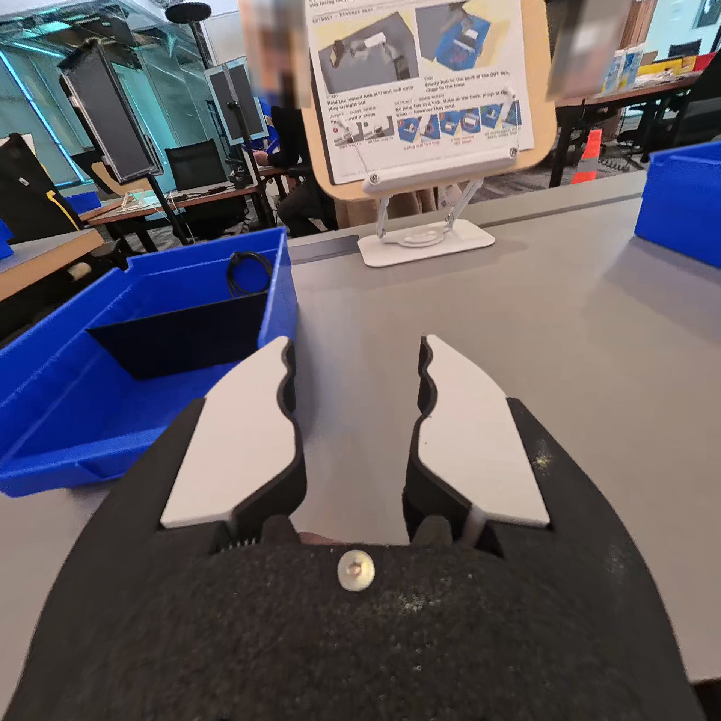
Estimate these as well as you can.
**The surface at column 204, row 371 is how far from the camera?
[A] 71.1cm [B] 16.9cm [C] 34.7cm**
[C] 34.7cm

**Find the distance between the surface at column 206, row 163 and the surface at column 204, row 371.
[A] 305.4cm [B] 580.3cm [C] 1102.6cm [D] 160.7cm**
[A] 305.4cm

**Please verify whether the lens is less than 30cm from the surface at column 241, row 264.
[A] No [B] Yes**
[A] No

